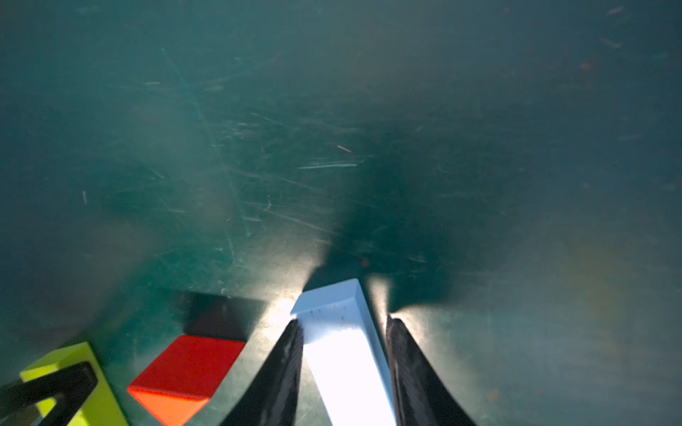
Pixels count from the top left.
I need to line up with the light blue block @ x=344, y=354. How far sideways? Report lengths in metres.
Left 0.003 m.

lateral/vertical alignment correction for the red triangle @ x=173, y=410
A) right 0.072 m, up 0.025 m B) left 0.072 m, down 0.025 m C) right 0.072 m, down 0.025 m D) left 0.072 m, up 0.025 m
B) left 0.072 m, down 0.025 m

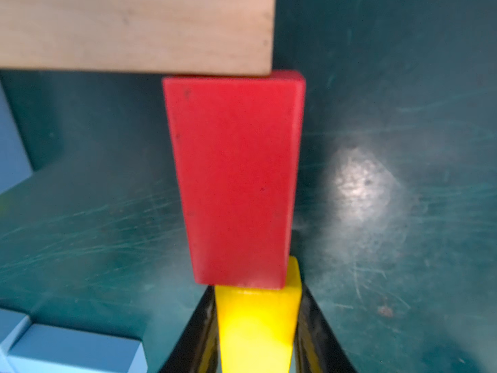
I need to line up with the red bar @ x=245, y=222. How far sideways? Report lengths in metres.
Left 0.005 m.

